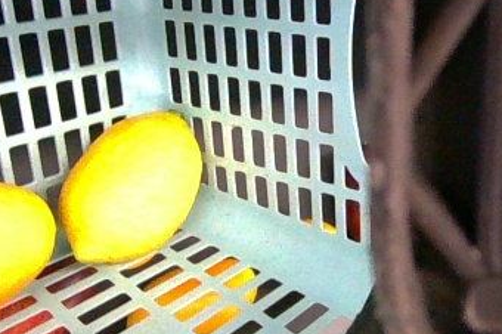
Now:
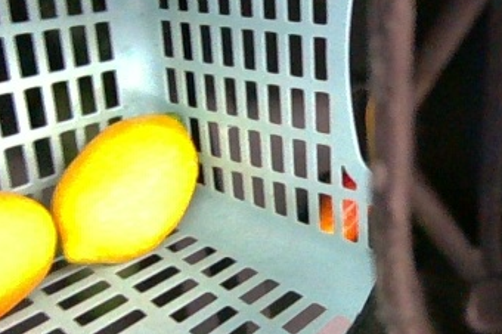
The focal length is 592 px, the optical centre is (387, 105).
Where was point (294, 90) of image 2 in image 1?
[297, 90]
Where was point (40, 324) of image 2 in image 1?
[44, 322]
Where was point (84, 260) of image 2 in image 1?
[93, 259]
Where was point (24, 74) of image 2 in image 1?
[28, 74]
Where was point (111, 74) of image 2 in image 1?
[115, 74]
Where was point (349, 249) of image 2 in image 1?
[351, 248]
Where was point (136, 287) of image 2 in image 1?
[140, 286]
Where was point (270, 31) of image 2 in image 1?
[274, 31]
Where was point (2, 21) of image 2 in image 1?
[6, 20]
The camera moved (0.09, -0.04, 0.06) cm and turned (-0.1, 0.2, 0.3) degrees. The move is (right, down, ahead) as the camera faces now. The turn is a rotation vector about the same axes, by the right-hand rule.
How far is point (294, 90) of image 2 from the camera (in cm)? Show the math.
Match in image 1: (297, 90)
Lens distortion: small
Without the rotation = (297, 90) rotated by (0.1, -0.2, -0.3) degrees = (295, 89)
Parallax in x = 295 − 294 = 1 px, too small to triangulate
Depth ≈ 29.2 cm
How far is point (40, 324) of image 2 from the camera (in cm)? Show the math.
Match in image 1: (44, 322)
Lens distortion: too large to triangulate
Depth ≈ 26.3 cm
